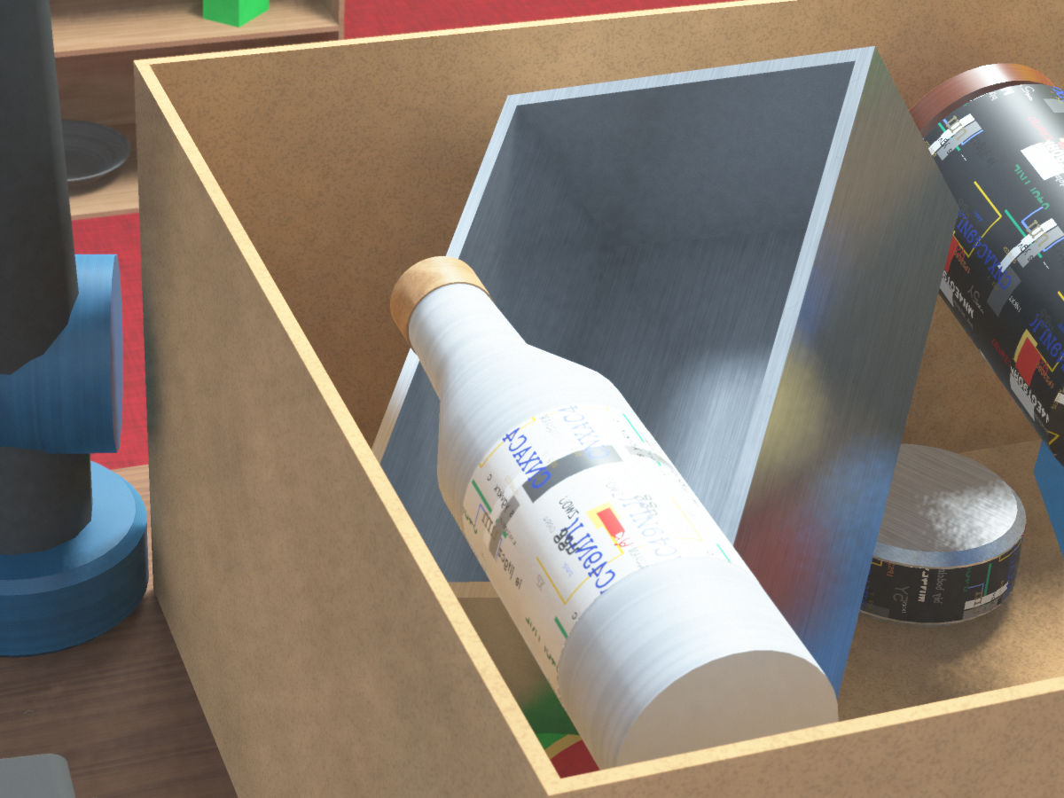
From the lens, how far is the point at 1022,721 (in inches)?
22.32

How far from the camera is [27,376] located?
0.865m

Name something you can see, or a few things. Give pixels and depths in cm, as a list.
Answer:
- bottle (598,542): 63.7 cm

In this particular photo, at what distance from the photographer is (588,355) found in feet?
2.880

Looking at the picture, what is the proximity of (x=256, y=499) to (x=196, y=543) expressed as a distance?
10.9cm

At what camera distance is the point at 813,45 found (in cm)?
93.3

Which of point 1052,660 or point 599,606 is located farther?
point 1052,660

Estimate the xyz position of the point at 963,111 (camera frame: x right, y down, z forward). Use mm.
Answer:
(155, -103, 888)

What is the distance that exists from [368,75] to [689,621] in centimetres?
33.0

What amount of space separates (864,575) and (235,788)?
240 millimetres

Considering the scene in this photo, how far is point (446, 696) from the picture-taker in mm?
589

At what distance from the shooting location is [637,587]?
0.619 meters

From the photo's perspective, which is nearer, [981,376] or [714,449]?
[714,449]

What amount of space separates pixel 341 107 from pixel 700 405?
167 millimetres

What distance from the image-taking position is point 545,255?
2.845 feet

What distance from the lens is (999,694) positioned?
0.563 metres

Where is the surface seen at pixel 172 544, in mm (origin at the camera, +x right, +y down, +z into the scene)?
(-131, 53, 904)

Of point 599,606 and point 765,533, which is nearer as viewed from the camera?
point 599,606
